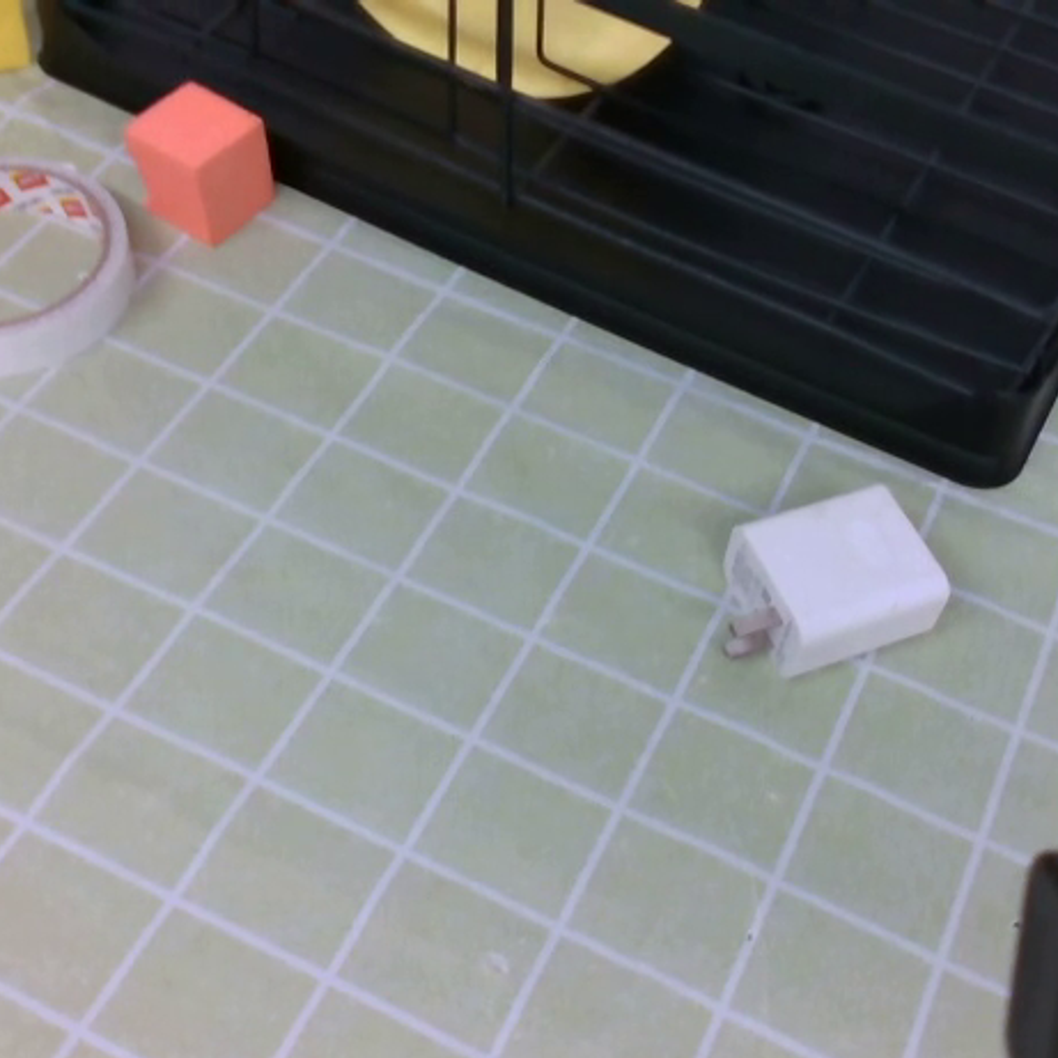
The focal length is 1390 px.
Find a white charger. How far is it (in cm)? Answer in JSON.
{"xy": [834, 581], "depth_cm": 43.4}
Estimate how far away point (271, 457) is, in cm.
47.9
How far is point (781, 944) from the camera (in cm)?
39.6
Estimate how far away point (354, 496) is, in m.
0.472
